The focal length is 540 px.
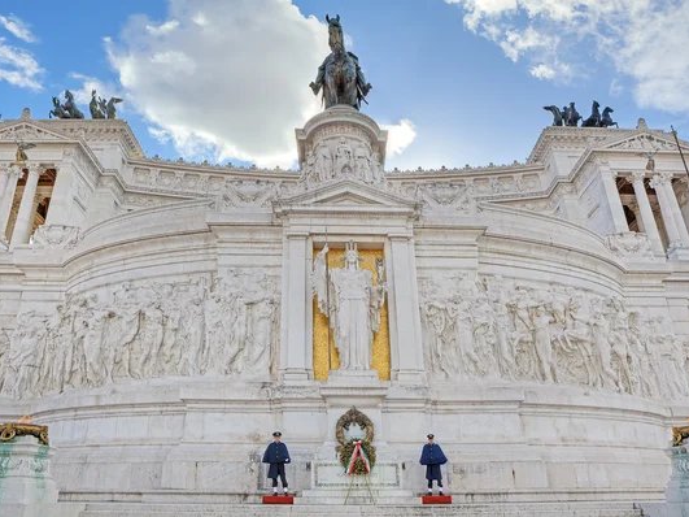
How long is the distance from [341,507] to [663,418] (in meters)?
12.3

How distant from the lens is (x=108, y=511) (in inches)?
370

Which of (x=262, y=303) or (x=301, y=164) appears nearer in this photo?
(x=262, y=303)

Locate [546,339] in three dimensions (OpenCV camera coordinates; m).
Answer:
(5.77, 2.31, 15.54)

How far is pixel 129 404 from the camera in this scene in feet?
45.6

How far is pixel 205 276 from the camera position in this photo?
16120mm

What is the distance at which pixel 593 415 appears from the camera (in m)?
14.8

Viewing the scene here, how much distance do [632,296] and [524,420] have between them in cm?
890

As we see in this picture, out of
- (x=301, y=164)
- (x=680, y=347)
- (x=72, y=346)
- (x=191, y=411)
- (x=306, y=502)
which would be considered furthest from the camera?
(x=301, y=164)

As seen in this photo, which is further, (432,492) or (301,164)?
(301,164)

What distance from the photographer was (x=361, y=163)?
2159cm

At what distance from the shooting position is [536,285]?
17.1 meters

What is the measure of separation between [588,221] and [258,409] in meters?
45.9

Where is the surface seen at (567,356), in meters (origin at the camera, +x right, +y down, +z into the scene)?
(6.51, 2.86, 15.91)

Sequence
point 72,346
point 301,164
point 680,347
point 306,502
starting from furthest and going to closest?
1. point 301,164
2. point 680,347
3. point 72,346
4. point 306,502

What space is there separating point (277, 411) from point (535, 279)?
9.15m

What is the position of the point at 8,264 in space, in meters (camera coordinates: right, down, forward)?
(-13.50, 0.23, 21.86)

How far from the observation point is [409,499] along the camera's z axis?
1105 centimetres

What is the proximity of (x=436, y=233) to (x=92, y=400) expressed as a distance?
34.8 feet

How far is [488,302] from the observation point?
15.7 m

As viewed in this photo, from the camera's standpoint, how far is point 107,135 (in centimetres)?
5347

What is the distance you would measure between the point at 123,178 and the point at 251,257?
42.0 meters

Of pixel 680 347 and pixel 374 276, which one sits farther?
pixel 680 347
